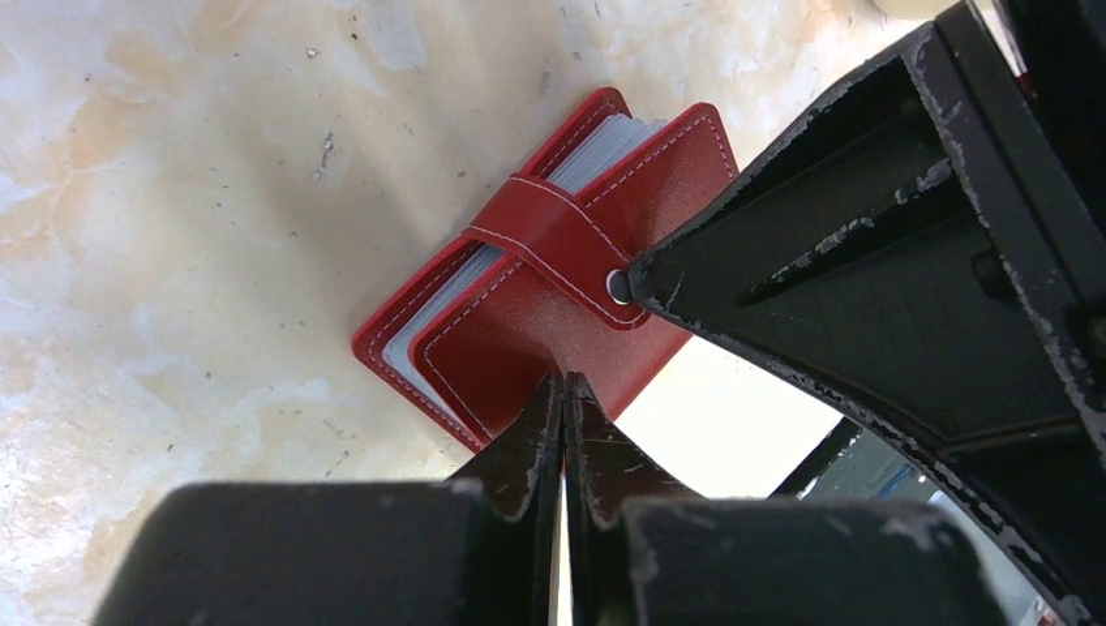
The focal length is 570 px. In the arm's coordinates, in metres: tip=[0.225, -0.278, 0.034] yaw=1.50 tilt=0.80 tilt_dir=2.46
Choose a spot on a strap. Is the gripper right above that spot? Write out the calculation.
Strap: at (531, 222)
Where the gripper would land: (515, 358)
Gap right in the image: about -0.008 m (measured parallel to the ground, though from here the point appears right of the landing spot)
Gap up in the image: about 0.044 m
Image right, in the arm's axes = (cos(yaw), sin(yaw)) = (cos(1.50), sin(1.50)) = (0.071, 0.997)
Image up, in the arm's axes = (-sin(yaw), cos(yaw)) = (-0.997, 0.071)
Move = gap right * image right + gap up * image up = -0.008 * (0.071, 0.997) + 0.044 * (-0.997, 0.071) = (-0.044, -0.005) m
Target = tip + move = (0.225, -0.278) + (-0.044, -0.005) = (0.181, -0.283) m
Length of the move = sqrt((-0.044)^2 + (-0.005)^2) = 0.044 m
Lined up (within 0.02 m)? 0.044 >= 0.02, so no
